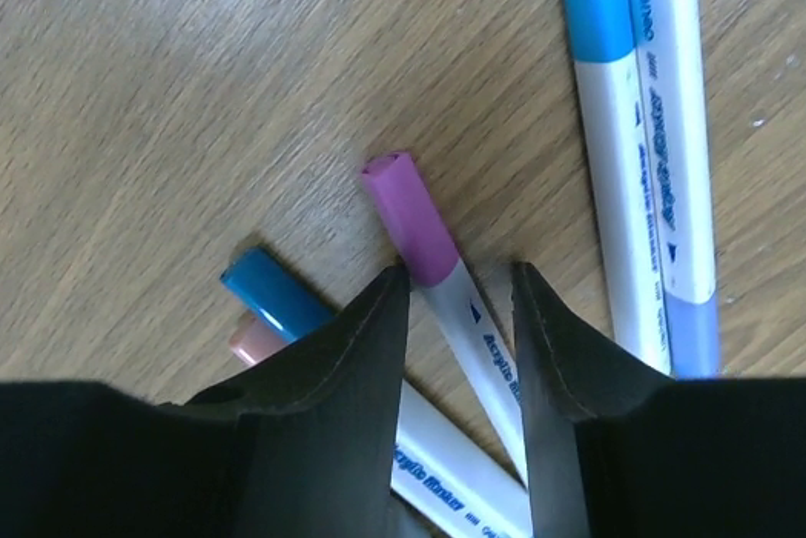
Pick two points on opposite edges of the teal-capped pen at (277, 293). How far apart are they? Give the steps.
Physical size ≈ 1.3 cm
Edge pixels: (258, 316), (295, 275)
Apparent size = √((295 - 258)² + (316 - 275)²) = 55 px
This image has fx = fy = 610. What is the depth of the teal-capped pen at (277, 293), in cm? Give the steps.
Depth = focal length · physical size / apparent size = 610 · 1.3 / 55 = 14.4 cm
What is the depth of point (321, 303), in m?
0.155
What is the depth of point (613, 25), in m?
0.117
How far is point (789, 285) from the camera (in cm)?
15.5
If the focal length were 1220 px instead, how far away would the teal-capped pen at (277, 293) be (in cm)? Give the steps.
Depth = focal length · physical size / apparent size = 1220 · 1.3 / 55 = 28.8 cm
